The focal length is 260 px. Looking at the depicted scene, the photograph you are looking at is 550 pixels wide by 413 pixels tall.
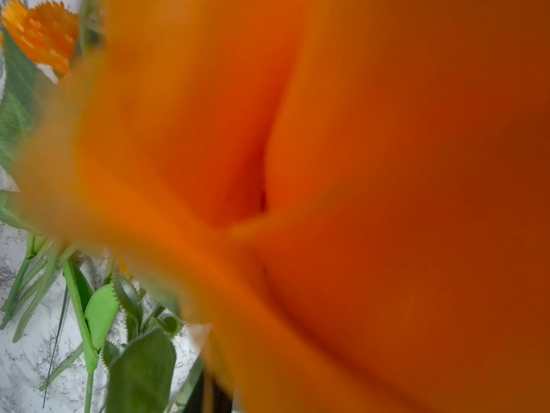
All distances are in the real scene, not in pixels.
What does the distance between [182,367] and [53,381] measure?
0.208 metres

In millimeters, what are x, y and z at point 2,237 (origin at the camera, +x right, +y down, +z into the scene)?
(-289, 31, 240)

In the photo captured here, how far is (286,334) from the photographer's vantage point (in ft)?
0.259

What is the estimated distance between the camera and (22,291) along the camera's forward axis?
9.20 inches

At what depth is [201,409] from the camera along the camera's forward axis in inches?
2.41

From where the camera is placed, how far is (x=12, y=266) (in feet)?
0.798

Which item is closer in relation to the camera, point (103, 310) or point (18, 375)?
point (103, 310)

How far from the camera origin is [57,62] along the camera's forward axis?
10.0cm

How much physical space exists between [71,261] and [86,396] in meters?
0.157

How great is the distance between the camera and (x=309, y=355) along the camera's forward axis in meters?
0.077

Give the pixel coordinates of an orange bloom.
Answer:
[353,178]

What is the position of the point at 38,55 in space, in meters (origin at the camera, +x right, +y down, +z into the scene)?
(-0.107, -0.064, 0.104)

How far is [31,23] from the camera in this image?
3.91 inches

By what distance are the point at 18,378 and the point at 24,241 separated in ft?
0.669

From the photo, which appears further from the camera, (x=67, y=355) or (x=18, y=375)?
(x=18, y=375)

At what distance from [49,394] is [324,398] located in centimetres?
36.9

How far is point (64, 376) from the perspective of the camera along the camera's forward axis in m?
0.243
